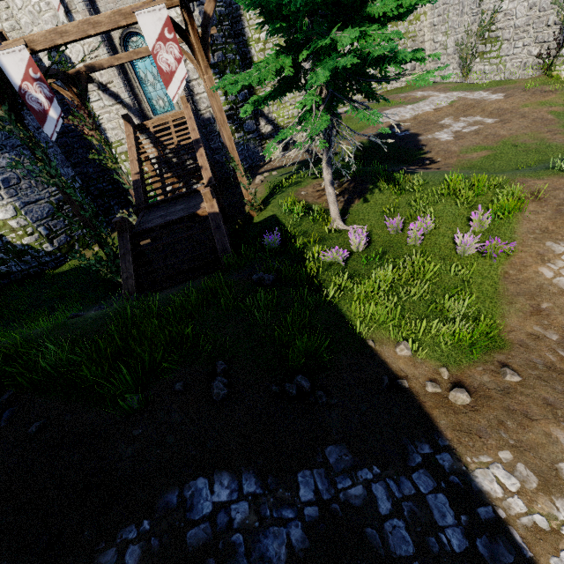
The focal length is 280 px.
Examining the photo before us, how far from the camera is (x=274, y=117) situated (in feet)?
67.1

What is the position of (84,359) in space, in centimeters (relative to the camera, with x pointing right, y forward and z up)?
(-307, 438, -120)

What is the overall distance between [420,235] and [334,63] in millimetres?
4806

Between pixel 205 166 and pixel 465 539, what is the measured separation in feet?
43.3

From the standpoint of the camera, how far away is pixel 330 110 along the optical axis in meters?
8.03

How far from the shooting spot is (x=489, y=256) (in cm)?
713

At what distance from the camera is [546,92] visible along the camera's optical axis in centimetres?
1661

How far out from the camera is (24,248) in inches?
601

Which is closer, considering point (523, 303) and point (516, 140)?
point (523, 303)

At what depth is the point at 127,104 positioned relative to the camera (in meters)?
15.8

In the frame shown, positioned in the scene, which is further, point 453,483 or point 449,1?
point 449,1

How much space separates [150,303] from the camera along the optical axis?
19.9ft

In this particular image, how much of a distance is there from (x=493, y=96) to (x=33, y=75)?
946 inches

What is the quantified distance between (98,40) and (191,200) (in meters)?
11.0

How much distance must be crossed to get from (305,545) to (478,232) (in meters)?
8.11

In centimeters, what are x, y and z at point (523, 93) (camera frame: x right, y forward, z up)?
(1476, 1727, 1152)

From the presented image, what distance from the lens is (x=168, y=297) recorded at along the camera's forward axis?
6980mm

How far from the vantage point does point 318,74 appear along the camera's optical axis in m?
5.92

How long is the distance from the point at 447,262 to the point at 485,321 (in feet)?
6.41

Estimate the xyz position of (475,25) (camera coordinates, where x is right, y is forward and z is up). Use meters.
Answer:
(15.57, 22.70, 20.68)

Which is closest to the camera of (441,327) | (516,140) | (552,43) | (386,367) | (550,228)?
(386,367)

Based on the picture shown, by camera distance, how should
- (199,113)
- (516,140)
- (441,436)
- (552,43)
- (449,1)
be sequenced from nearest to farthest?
(441,436) → (516,140) → (199,113) → (552,43) → (449,1)
